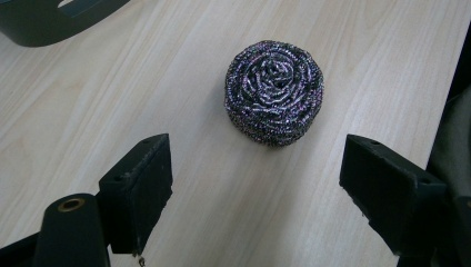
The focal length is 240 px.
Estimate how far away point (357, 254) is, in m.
0.146
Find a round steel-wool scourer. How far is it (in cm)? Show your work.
Location: (273, 77)
Edge pixels: (257, 140), (288, 45)
Apparent size = sqrt((288 - 257)^2 + (140 - 45)^2) = 100 px
Physical size ≈ 5.8 cm
Distance from the camera = focal length * physical size / apparent size = 240 * 5.8 / 100 = 13.9 cm
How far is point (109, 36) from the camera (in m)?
0.181
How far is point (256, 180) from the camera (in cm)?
15.6
